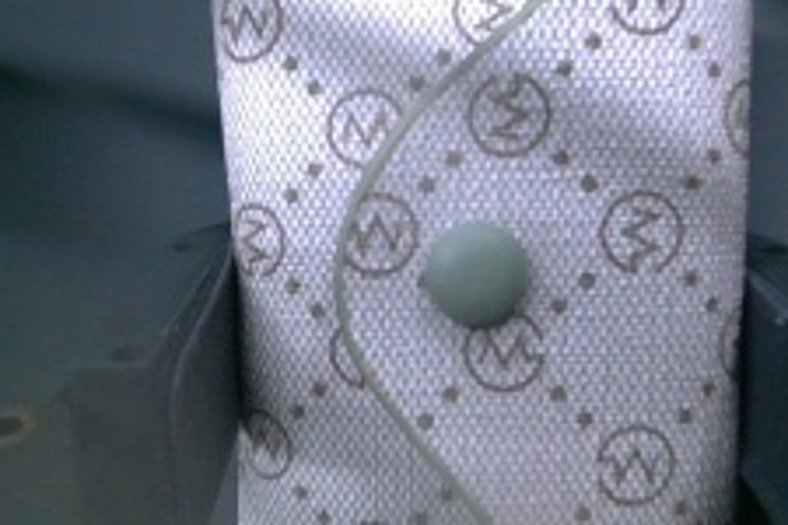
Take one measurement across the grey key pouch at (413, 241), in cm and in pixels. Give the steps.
Physical size ~ 5.5 cm
Edges: (236, 241), (740, 241)
Size in the image = 740 - 236 = 504 px
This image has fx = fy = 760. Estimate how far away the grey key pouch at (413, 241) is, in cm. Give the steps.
Depth = focal length * physical size / size in the image = 760 * 5.5 / 504 = 8.3 cm
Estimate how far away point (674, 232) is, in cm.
7.9
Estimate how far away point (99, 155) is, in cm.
16.0
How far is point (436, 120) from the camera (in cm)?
8.0
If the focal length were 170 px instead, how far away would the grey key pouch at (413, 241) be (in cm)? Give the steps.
Depth = focal length * physical size / size in the image = 170 * 5.5 / 504 = 1.9 cm
